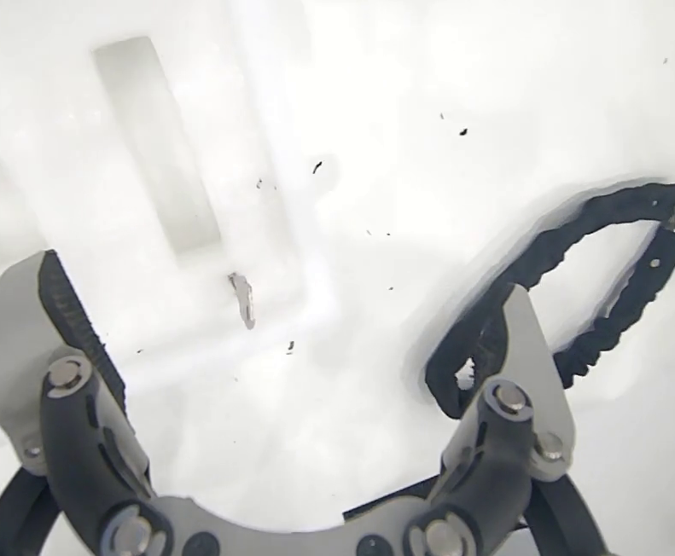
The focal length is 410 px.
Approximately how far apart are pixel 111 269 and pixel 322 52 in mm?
154

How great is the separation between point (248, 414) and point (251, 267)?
4.62 inches

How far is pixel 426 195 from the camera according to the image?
0.257 metres

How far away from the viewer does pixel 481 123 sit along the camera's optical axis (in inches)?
9.76

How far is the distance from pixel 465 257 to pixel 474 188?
0.164 ft

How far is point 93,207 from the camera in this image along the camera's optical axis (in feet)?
0.600

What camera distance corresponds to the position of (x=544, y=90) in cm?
25.3

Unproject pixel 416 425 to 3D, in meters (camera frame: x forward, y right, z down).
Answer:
(0.362, 0.068, 0.127)

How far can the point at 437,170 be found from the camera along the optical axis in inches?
9.91

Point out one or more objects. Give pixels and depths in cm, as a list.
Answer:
- key (241, 300): 24.2 cm
- lock (621, 307): 36.1 cm

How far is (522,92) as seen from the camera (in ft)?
0.815

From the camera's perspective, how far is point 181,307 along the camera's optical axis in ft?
0.752

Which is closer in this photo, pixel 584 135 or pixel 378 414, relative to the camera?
pixel 584 135

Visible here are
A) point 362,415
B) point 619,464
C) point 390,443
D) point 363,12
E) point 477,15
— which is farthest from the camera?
point 619,464

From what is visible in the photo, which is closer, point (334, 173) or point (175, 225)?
point (175, 225)

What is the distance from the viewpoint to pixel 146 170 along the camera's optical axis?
18.7 centimetres

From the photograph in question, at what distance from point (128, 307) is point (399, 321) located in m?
0.181

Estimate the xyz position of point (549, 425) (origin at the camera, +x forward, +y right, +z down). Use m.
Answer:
(0.089, 0.044, 0.031)
